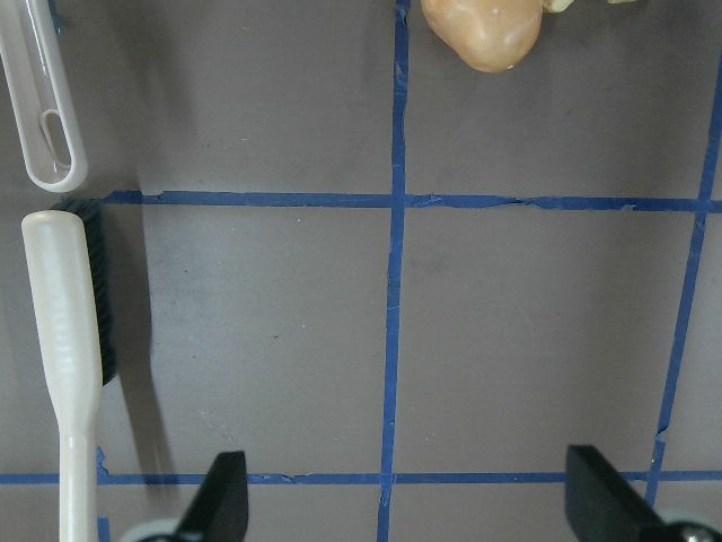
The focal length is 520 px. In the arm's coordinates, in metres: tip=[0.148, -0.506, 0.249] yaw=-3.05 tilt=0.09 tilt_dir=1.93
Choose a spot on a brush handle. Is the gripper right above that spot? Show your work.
Brush handle: at (53, 234)
Where the gripper would land: (371, 285)
Offset right in the image ≈ -0.212 m
Offset up in the image ≈ 0.052 m
Image right, in the arm's axes = (cos(yaw), sin(yaw)) = (cos(-3.05), sin(-3.05)) = (-0.996, -0.091)
Image up, in the arm's axes = (-sin(yaw), cos(yaw)) = (0.091, -0.996)
Move = offset right × image right + offset up × image up = -0.212 × (-0.996, -0.091) + 0.052 × (0.091, -0.996) = (0.216, -0.033) m
New position = tip + move = (0.148, -0.506) + (0.216, -0.033) = (0.364, -0.539) m
Distance to move = √(0.216² + (-0.033)²) = 0.219 m
Lined up (within 0.02 m)? 0.219 ≥ 0.02, so no
